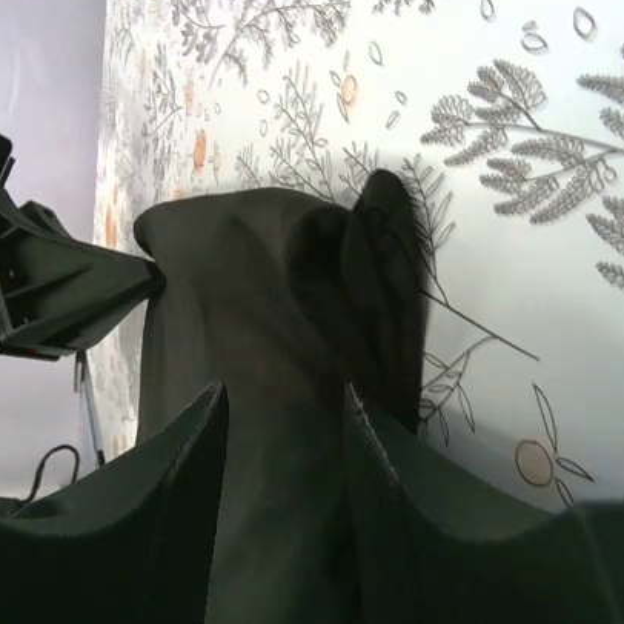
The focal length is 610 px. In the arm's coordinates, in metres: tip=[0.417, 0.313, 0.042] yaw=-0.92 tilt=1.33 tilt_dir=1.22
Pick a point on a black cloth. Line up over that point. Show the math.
Black cloth: pixel (271, 289)
Where the gripper would land: (363, 394)
Error right in the picture ≈ -0.034 m
Error up in the picture ≈ 0.031 m
Picture right, in the arm's axes = (cos(yaw), sin(yaw)) = (cos(-0.92), sin(-0.92)) = (0.606, -0.796)
Picture up, in the arm's axes = (-sin(yaw), cos(yaw)) = (0.796, 0.606)
Move = error right × picture right + error up × picture up = -0.034 × (0.606, -0.796) + 0.031 × (0.796, 0.606) = (0.004, 0.046) m
Target = tip + move = (0.417, 0.313) + (0.004, 0.046) = (0.421, 0.359) m
Distance to move = √(0.004² + 0.046²) = 0.046 m
Already lined up (within 0.02 m)? 0.046 ≥ 0.02, so no
